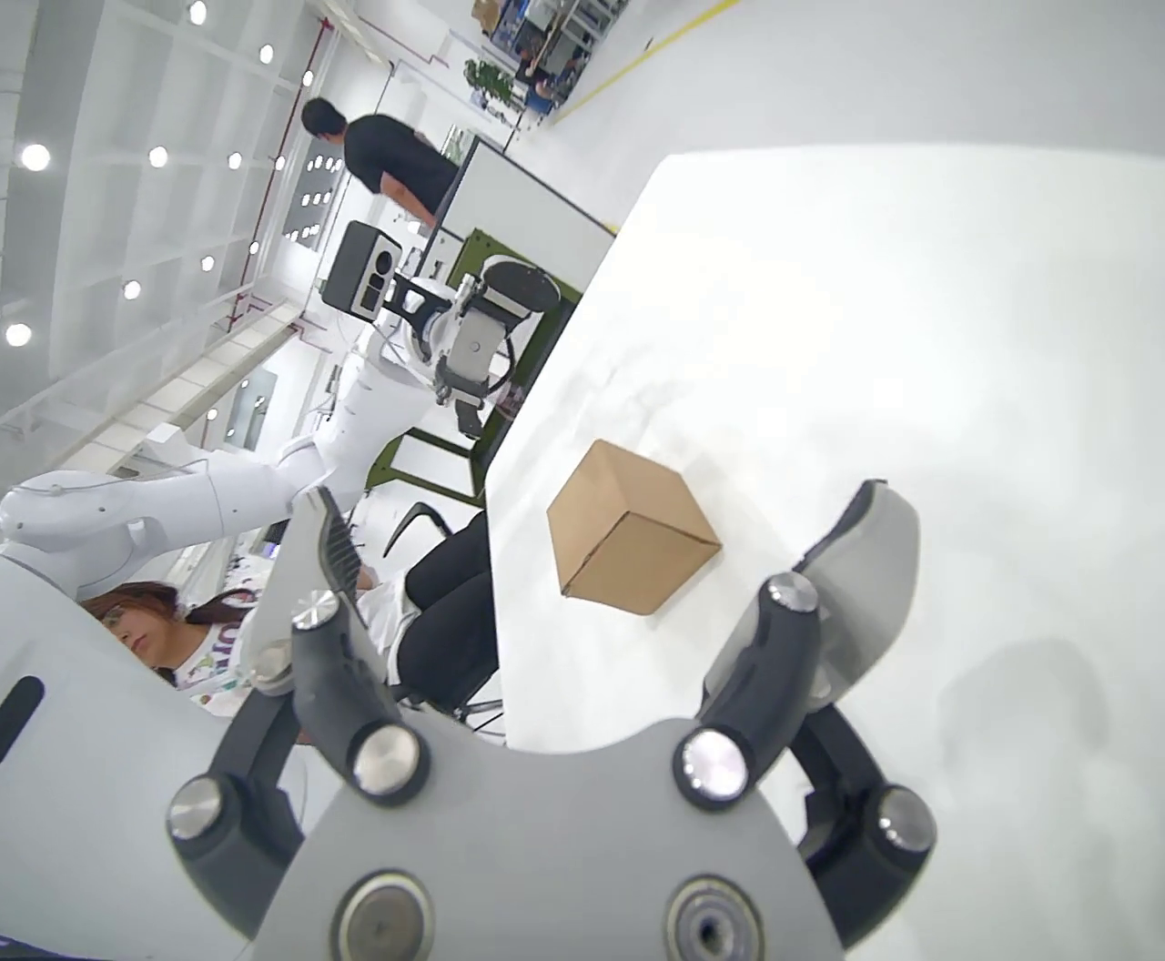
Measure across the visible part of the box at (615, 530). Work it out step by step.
Real size ≈ 11.3 cm
Opposite edges: (560, 492), (687, 580)
Size in pixels = √((687 − 560)² + (580 − 492)²) = 155 px
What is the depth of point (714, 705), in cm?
6.7
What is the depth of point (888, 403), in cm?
22.7
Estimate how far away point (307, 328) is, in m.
5.445
